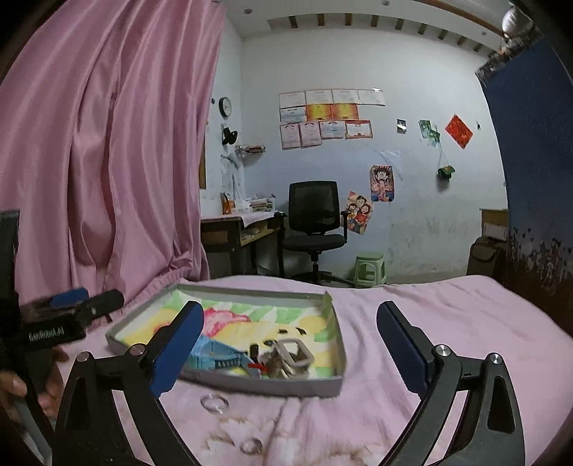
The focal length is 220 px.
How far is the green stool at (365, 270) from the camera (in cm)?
198.0
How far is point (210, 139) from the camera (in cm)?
152.2
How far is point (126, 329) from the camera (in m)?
0.278
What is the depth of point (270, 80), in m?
2.028
